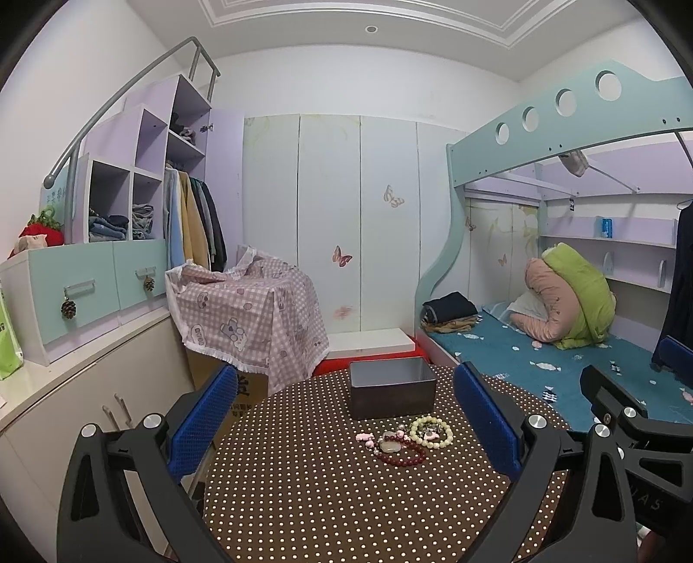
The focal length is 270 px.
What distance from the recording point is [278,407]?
45.4 cm

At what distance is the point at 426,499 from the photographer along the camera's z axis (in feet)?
0.79

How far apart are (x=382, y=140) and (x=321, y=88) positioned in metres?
0.60

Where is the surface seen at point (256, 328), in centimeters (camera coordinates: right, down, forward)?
(-33.0, 13.7, 92.2)

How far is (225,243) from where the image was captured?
1.52 m

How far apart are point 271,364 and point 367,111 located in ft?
5.56

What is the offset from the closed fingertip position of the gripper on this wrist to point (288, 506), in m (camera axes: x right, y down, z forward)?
(-0.071, 0.222, 0.105)

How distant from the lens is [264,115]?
1489 mm

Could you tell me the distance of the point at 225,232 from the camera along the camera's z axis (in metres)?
1.51

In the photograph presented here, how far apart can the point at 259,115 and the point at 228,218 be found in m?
0.77

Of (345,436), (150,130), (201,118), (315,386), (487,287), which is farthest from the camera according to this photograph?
(487,287)

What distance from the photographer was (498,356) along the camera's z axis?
3.866 feet

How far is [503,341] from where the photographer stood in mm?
1344

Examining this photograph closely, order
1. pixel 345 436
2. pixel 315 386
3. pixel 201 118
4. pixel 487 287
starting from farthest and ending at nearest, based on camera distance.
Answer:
pixel 487 287 > pixel 201 118 > pixel 315 386 > pixel 345 436

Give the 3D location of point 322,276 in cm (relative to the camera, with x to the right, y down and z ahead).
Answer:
(-16.1, -9.3, 172.3)

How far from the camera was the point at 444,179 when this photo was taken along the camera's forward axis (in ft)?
5.55

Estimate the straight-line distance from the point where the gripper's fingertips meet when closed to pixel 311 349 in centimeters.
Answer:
131.8

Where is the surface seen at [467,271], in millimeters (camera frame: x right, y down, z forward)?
(874, -139, 1815)

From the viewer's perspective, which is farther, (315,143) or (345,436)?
(315,143)

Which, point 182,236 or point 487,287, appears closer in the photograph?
point 182,236

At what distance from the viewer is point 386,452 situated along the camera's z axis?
33.2cm

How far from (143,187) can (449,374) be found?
1.40 metres

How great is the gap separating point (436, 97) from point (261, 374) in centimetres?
218.1

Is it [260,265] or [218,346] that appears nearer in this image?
[218,346]

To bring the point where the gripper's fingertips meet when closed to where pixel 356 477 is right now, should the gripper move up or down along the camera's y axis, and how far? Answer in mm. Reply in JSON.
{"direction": "down", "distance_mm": 209}

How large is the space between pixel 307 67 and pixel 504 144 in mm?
1472

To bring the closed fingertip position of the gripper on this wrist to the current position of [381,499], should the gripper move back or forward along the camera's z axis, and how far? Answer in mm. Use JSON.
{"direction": "forward", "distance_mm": 119}
